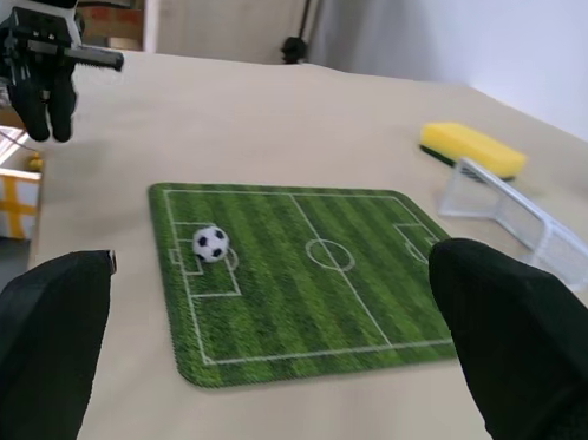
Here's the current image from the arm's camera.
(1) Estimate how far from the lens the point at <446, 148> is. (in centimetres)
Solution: 56.2 centimetres
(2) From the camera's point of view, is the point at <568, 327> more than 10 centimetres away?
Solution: no
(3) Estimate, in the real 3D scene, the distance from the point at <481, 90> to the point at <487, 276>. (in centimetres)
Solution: 106.9 centimetres
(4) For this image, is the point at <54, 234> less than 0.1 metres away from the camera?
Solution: no
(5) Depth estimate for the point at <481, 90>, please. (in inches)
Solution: 41.1 inches
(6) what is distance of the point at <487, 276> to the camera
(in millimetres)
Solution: 82 millimetres
